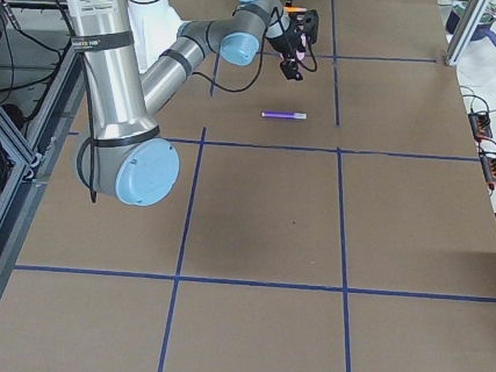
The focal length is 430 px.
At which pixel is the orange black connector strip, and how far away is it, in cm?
(493, 164), 128.9 cm
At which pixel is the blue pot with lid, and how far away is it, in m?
(483, 30), 1.610 m
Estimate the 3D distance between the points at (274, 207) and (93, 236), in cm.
47.1
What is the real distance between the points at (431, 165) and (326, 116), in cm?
33.3
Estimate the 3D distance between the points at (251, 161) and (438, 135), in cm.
56.4
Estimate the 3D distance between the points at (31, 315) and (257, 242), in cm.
54.5
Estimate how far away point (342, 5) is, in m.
1.64
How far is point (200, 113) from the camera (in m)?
1.32
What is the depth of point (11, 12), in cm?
188.0
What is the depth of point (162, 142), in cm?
70.9
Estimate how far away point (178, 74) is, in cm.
93.3
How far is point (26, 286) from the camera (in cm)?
101.1
